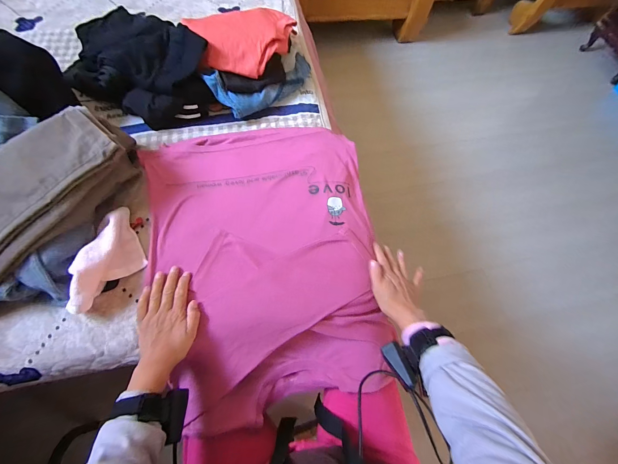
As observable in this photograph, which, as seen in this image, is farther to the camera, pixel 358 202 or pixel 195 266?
pixel 358 202

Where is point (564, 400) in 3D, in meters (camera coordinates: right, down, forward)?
(0.936, 0.616, 1.027)

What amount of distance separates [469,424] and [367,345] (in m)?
0.215

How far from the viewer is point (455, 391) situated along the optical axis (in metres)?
0.342

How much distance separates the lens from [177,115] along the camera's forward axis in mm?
651

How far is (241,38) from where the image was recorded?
2.100 feet

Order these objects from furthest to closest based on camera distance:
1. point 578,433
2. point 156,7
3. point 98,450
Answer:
point 578,433, point 156,7, point 98,450

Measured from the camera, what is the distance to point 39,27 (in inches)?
31.47

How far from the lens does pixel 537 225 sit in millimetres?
1599

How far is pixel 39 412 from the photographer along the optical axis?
844 mm

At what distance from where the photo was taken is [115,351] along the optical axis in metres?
0.459

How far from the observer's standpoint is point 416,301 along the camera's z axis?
1.706 ft

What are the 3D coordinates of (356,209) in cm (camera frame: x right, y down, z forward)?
(10.2, -4.9, 60.9)

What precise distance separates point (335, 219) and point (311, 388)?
333 mm

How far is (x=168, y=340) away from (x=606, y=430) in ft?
4.474

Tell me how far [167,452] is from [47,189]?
17.41 inches

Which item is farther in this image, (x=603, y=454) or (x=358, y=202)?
(x=603, y=454)

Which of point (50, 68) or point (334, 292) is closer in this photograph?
point (334, 292)

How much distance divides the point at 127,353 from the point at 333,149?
56.1 cm

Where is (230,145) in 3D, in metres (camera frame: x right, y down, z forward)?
(-0.178, -0.195, 0.637)

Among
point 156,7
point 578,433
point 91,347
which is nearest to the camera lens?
point 91,347

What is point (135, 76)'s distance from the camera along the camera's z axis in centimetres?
60.8

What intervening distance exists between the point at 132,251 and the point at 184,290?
129mm
